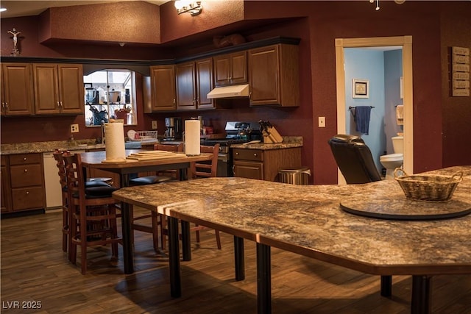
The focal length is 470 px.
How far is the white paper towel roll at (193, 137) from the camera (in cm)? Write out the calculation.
Opposite edges: (192, 119), (192, 155)
True size: about 29.7 cm
Size in pixels = 155 - 119 = 36 px
Depth = focal length * true size / size in pixels = 470 * 29.7 / 36 = 387.8 cm
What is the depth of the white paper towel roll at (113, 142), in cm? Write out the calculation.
Opposite edges: (114, 122), (115, 161)
True size: about 30.8 cm
Size in pixels = sqrt((115 - 114)^2 + (161 - 122)^2) = 39 px
Depth = focal length * true size / size in pixels = 470 * 30.8 / 39 = 371.2 cm
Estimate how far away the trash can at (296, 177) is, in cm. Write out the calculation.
Opposite edges: (278, 177), (310, 175)
True size: about 36.8 cm
Size in pixels = sqrt((310 - 278)^2 + (177 - 175)^2) = 32 px
Depth = focal length * true size / size in pixels = 470 * 36.8 / 32 = 540.5 cm
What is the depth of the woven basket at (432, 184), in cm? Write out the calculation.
Opposite edges: (393, 174), (462, 178)
True size: about 30.7 cm
Size in pixels = sqrt((462 - 393)^2 + (178 - 174)^2) = 69 px
Depth = focal length * true size / size in pixels = 470 * 30.7 / 69 = 209.1 cm
